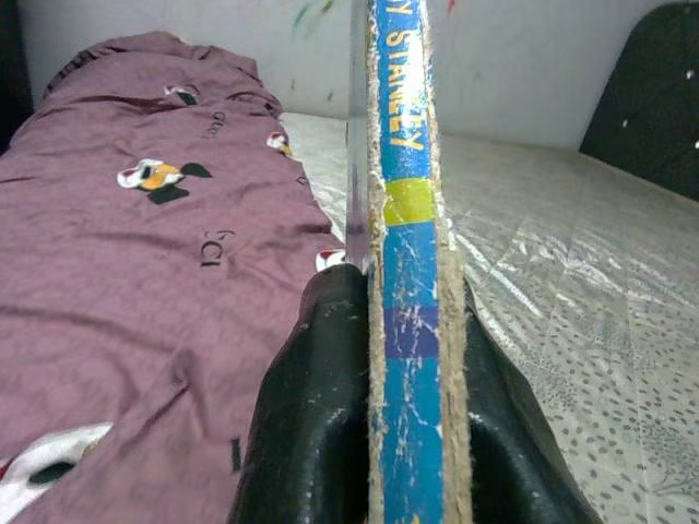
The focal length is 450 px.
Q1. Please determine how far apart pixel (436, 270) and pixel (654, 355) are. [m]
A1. 0.560 meters.

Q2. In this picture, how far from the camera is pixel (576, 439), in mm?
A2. 361 millimeters.

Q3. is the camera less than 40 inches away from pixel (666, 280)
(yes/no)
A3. Yes.

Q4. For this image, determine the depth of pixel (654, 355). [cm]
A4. 50.1 centimeters.

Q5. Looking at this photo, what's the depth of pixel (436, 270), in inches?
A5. 2.5 inches.

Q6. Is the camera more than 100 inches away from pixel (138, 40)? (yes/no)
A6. No.

